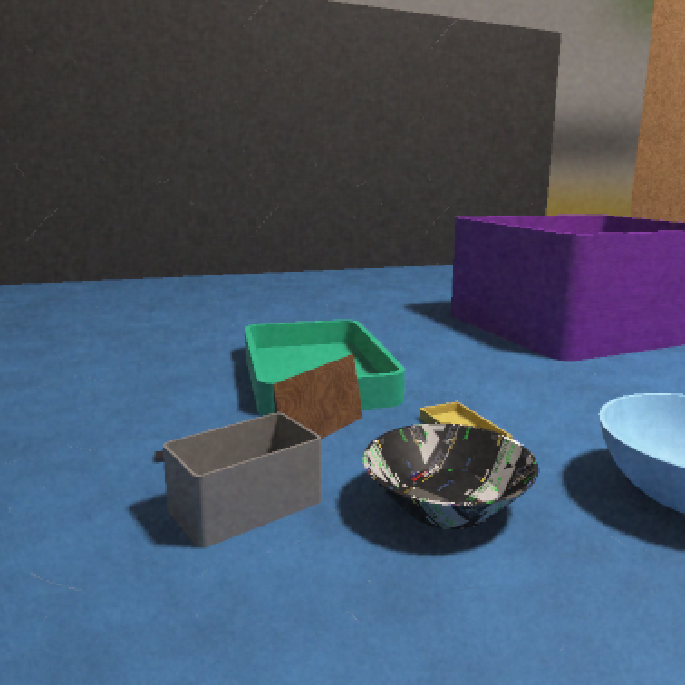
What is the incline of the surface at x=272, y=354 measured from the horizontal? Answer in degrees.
2
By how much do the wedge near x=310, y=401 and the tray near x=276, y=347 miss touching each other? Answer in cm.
0.8
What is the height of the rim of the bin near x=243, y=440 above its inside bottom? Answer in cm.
4.2
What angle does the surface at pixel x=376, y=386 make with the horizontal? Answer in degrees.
89
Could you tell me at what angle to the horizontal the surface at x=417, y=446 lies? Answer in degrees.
50
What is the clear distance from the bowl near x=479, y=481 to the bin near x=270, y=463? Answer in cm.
2.7
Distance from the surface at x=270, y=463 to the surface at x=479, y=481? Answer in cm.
13.9
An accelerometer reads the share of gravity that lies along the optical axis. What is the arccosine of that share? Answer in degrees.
74
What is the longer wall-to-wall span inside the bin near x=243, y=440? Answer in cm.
7.8
